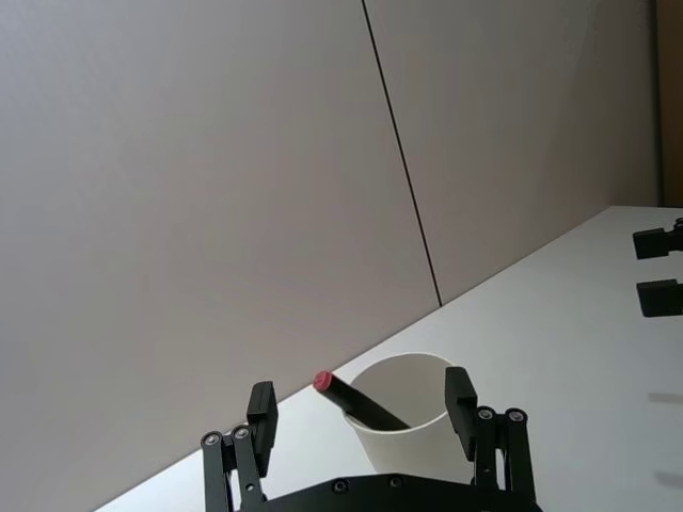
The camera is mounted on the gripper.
What's the depth of the spot at pixel (x=581, y=184) in this frame?
Answer:
approx. 0.738 metres
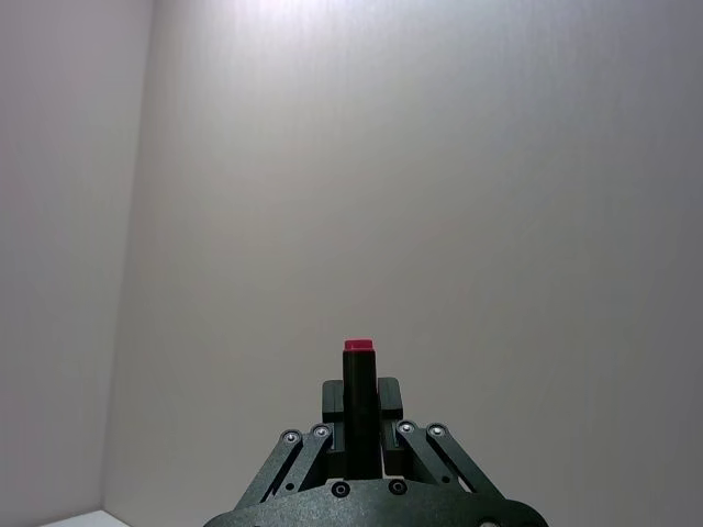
What's the depth of the spot at pixel (x=250, y=279) in this frame?
Answer:
approx. 0.586 metres
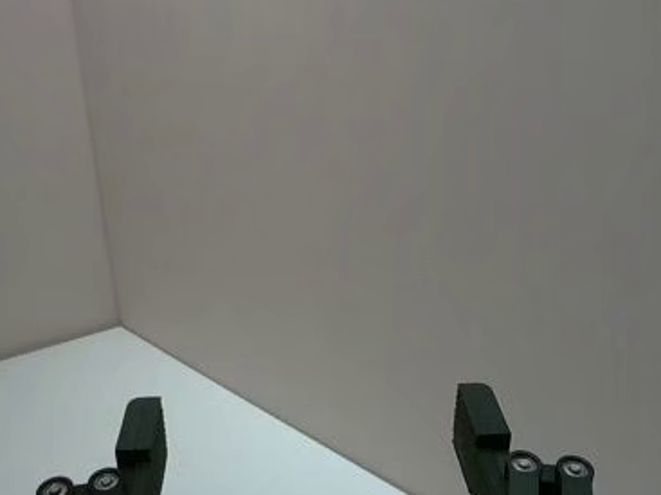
What's the depth of the spot at pixel (x=296, y=270) in this frame?
Answer:
approx. 0.578 metres
